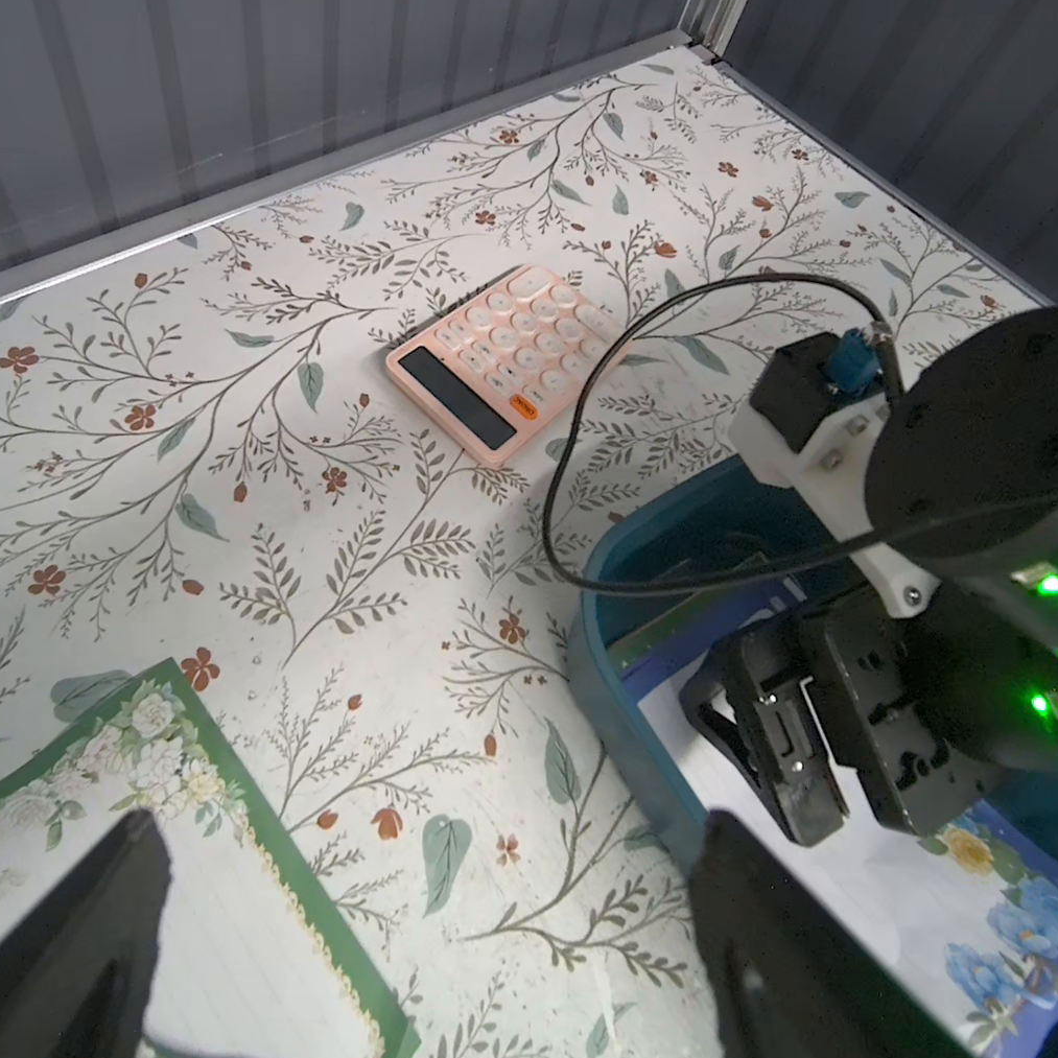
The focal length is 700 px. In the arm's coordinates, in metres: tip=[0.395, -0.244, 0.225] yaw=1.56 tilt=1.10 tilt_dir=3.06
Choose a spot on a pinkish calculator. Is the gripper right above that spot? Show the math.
Pinkish calculator: pixel (492, 366)
Where the gripper would land: (354, 938)
Error right in the picture: about 0.063 m
Error up in the picture: about 0.251 m
Picture right, in the arm's axes = (cos(yaw), sin(yaw)) = (cos(1.56), sin(1.56)) = (0.011, 1.000)
Picture up, in the arm's axes = (-sin(yaw), cos(yaw)) = (-1.000, 0.011)
Move = error right * picture right + error up * picture up = 0.063 * (0.011, 1.000) + 0.251 * (-1.000, 0.011) = (-0.250, 0.066) m
Goal = tip + move = (0.395, -0.244) + (-0.250, 0.066) = (0.145, -0.178) m
Length of the move = sqrt((-0.250)^2 + 0.066^2) = 0.259 m
Lined up (within 0.02 m)? 0.259 >= 0.02, so no
